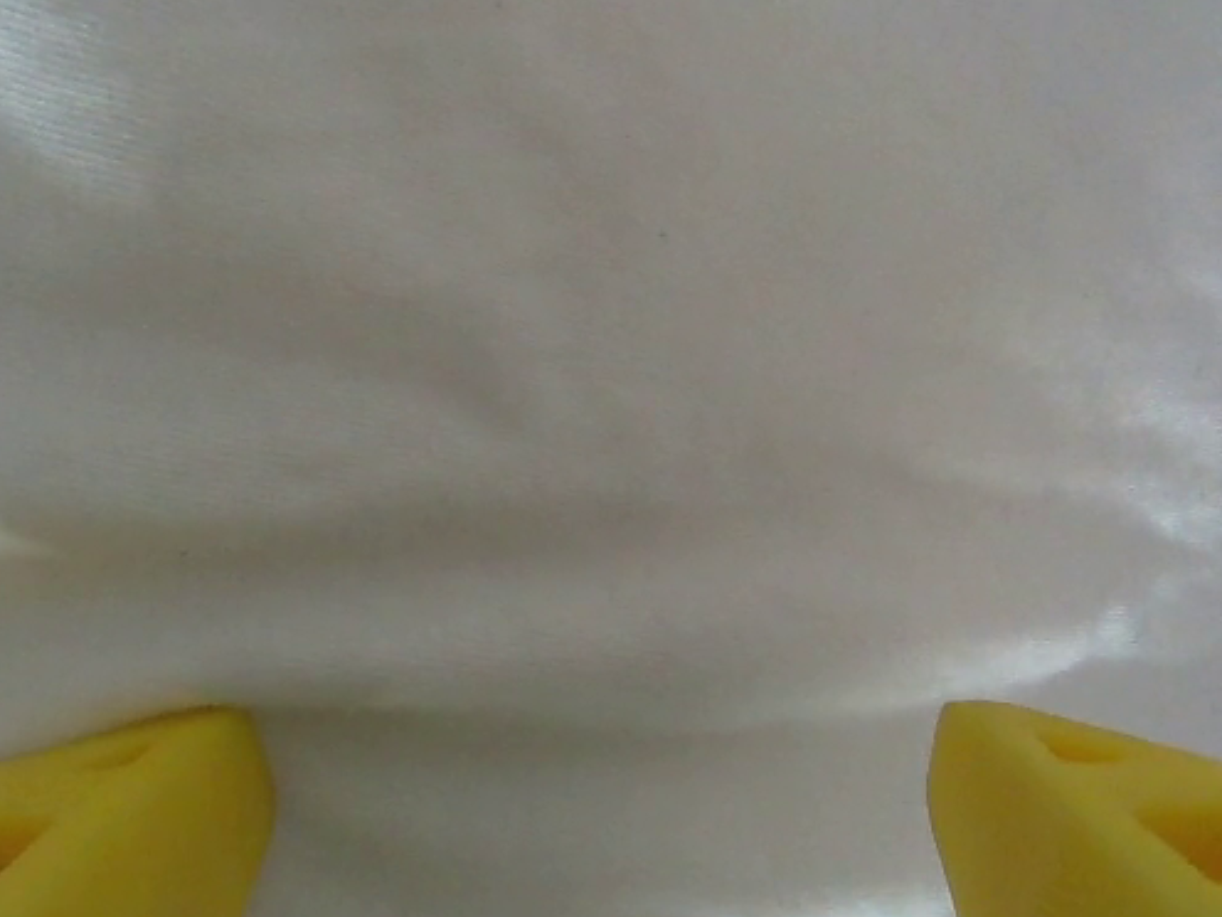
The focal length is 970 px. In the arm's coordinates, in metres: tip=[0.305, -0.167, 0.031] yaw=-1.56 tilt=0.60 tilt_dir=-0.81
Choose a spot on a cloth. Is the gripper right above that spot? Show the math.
Cloth: at (587, 306)
Going straight down, the gripper lands at: (541, 715)
Error right in the picture ~ 0.004 m
Error up in the picture ~ 0.043 m
Picture right, in the arm's axes = (cos(yaw), sin(yaw)) = (cos(-1.56), sin(-1.56)) = (0.011, -1.000)
Picture up, in the arm's axes = (-sin(yaw), cos(yaw)) = (1.000, 0.011)
Move = error right * picture right + error up * picture up = 0.004 * (0.011, -1.000) + 0.043 * (1.000, 0.011) = (0.043, -0.004) m
New position = tip + move = (0.305, -0.167) + (0.043, -0.004) = (0.348, -0.171) m
Length of the move = sqrt(0.043**2 + (-0.004)**2) = 0.043 m
Lined up (within 0.02 m)? 0.043 >= 0.02, so no
